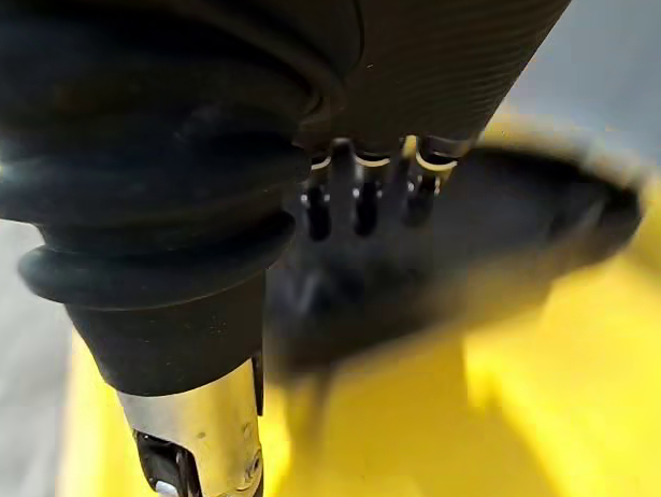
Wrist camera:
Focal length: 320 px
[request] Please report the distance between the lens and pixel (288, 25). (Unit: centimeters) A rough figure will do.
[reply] Pixel (288, 25) sits about 5 centimeters away.
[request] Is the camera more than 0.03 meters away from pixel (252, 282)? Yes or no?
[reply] yes
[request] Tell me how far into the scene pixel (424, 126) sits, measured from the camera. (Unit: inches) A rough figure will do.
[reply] Its depth is about 3 inches.
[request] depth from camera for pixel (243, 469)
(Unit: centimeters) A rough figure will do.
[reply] Around 7 centimeters.
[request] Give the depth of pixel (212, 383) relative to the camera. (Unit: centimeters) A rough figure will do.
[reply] I'd say 6 centimeters.
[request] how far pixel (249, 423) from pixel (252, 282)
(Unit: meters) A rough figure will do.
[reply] About 0.04 meters, straight-line.
